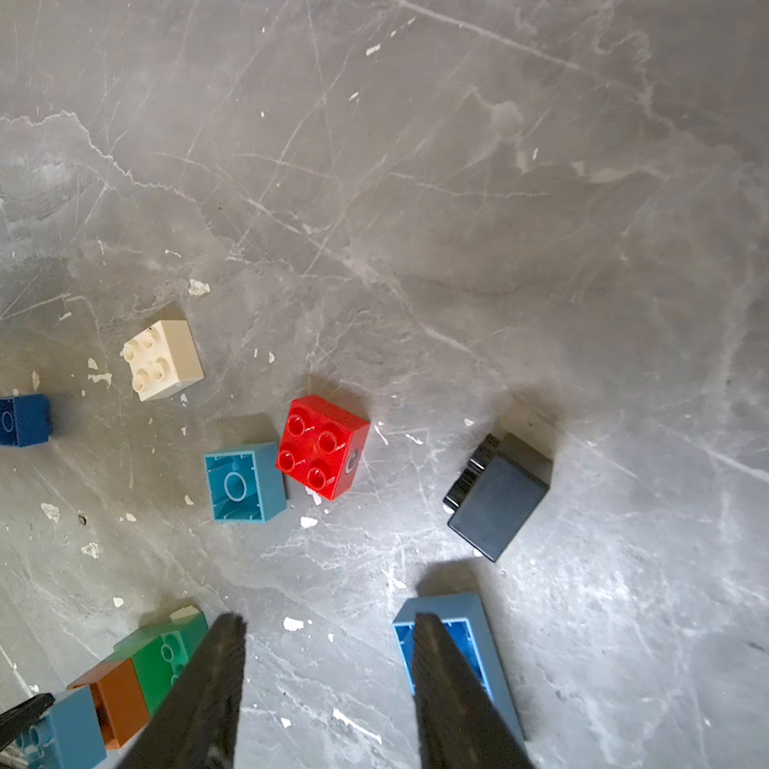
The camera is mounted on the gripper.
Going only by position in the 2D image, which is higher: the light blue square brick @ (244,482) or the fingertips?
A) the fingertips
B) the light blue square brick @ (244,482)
B) the light blue square brick @ (244,482)
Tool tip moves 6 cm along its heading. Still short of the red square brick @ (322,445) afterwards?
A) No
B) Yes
B) Yes
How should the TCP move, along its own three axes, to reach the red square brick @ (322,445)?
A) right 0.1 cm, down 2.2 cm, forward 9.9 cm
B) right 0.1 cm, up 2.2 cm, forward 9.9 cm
A) right 0.1 cm, down 2.2 cm, forward 9.9 cm
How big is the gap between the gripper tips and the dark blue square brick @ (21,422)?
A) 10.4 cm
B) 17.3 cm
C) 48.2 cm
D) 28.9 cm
D) 28.9 cm
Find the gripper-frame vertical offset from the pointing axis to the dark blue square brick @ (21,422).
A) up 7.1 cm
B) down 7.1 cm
B) down 7.1 cm
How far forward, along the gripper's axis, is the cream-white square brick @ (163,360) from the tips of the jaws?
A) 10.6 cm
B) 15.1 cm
B) 15.1 cm
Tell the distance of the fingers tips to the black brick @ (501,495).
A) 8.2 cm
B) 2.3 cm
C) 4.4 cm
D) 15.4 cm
A) 8.2 cm
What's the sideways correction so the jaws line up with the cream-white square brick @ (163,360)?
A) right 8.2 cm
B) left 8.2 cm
B) left 8.2 cm
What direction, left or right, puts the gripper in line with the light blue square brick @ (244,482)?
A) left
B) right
A) left
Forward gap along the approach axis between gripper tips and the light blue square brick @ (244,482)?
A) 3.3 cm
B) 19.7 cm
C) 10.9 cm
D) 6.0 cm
C) 10.9 cm
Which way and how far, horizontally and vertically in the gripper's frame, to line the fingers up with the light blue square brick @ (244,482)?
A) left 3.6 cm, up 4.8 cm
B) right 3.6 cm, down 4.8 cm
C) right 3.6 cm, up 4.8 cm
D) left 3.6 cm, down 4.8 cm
D) left 3.6 cm, down 4.8 cm
